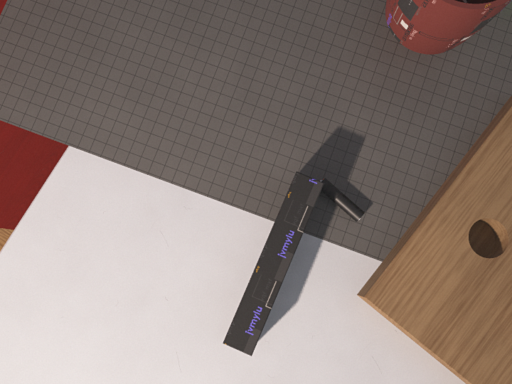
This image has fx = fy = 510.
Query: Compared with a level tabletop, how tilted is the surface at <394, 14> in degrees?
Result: Roughly 84 degrees
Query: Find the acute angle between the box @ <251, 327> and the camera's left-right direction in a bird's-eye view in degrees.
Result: Roughly 67 degrees
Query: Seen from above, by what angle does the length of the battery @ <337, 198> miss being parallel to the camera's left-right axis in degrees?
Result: Roughly 42 degrees
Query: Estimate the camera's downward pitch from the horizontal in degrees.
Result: Roughly 82 degrees
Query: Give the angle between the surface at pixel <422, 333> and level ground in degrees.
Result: Roughly 0 degrees
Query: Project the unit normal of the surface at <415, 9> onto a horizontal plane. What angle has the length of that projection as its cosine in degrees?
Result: Roughly 1 degree
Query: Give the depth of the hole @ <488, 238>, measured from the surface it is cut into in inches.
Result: Roughly 1 inch
